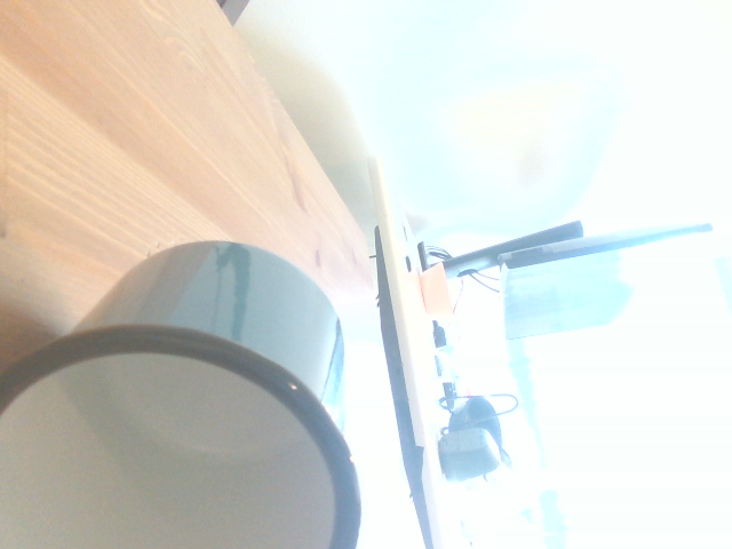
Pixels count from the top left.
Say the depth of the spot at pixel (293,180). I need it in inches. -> 22.0 in
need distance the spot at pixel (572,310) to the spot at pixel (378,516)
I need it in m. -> 1.392 m
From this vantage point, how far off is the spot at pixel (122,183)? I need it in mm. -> 268 mm
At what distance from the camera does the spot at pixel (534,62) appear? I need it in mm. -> 1087 mm
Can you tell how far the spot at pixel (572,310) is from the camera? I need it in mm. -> 1887 mm
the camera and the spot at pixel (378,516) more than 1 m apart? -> no
